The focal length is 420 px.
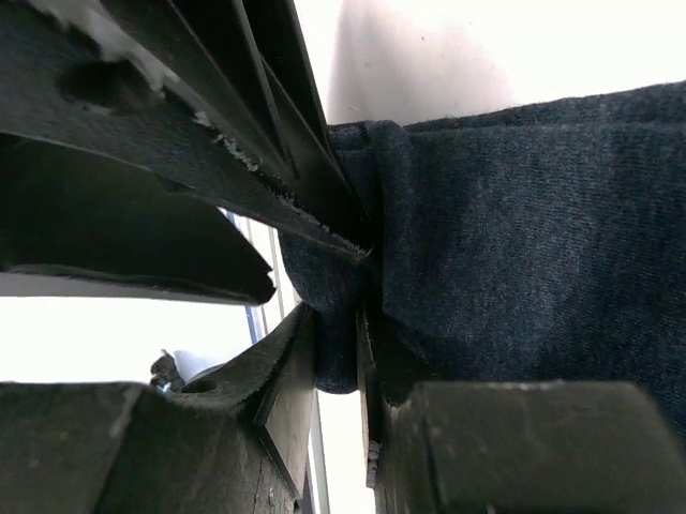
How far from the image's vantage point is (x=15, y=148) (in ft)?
0.283

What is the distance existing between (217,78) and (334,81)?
0.083 m

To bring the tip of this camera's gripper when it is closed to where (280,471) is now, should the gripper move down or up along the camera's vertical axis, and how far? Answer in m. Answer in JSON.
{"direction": "down", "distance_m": 0.028}

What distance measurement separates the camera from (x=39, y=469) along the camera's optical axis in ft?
0.099

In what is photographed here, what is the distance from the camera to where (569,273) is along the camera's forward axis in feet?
0.286

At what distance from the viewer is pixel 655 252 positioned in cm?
7.4

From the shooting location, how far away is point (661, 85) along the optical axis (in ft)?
0.229

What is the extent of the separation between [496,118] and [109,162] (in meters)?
0.094

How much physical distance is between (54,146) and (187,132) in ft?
0.179

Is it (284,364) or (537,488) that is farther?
(284,364)

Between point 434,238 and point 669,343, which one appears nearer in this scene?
point 669,343

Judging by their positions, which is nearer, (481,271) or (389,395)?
(389,395)

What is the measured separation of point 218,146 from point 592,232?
70 millimetres

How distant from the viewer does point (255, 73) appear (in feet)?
0.253

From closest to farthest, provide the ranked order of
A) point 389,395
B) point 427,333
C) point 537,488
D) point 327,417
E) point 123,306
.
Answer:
point 537,488 < point 389,395 < point 427,333 < point 327,417 < point 123,306

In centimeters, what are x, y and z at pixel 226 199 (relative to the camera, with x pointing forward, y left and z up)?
(7.7, 2.3, 1.0)

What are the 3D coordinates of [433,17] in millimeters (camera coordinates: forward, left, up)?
(103, -20, 59)

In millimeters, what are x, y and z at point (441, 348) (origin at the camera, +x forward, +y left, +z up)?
(117, -25, -26)

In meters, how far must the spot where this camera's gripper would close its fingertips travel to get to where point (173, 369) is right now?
0.798

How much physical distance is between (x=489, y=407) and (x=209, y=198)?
2.37 inches

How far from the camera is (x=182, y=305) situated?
1.846 feet

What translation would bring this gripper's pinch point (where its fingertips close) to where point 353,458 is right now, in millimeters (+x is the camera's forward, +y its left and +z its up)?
(92, -6, -99)

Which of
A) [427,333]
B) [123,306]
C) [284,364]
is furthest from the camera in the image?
[123,306]

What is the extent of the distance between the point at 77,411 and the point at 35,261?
0.064m

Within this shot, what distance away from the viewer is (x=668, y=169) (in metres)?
0.069

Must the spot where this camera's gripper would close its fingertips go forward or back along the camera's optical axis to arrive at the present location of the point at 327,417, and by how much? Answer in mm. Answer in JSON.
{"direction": "forward", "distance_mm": 105}

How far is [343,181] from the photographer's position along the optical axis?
0.110 meters
